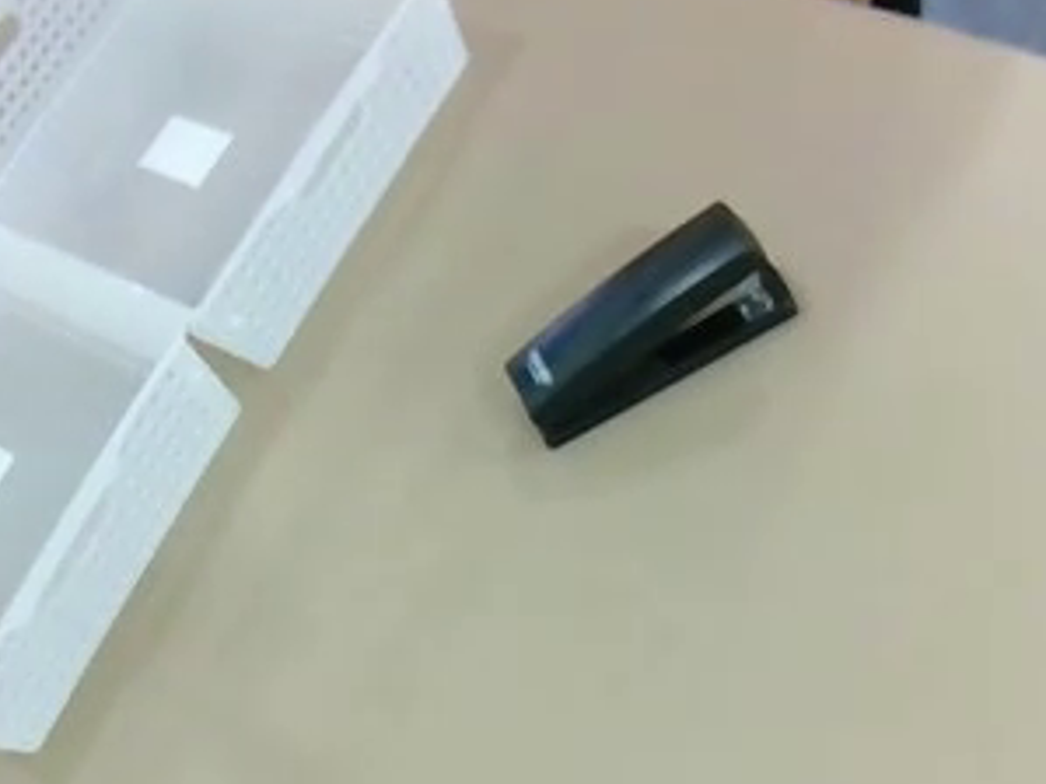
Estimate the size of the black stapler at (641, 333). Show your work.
Actual size ≈ 11.1 cm
Opposite edges: (528, 409), (764, 252)
Apparent size = √((764 − 528)² + (409 − 252)²) = 283 px
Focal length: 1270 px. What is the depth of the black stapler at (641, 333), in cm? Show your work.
Distance from the camera = focal length × actual size ÷ apparent size = 1270 × 11.1 ÷ 283 = 49.8 cm
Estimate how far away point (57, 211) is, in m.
0.695
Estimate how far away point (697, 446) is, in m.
0.503
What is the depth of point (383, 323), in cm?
58.1
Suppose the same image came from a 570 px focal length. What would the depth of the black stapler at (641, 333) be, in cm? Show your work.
Distance from the camera = focal length × actual size ÷ apparent size = 570 × 11.1 ÷ 283 = 22.4 cm
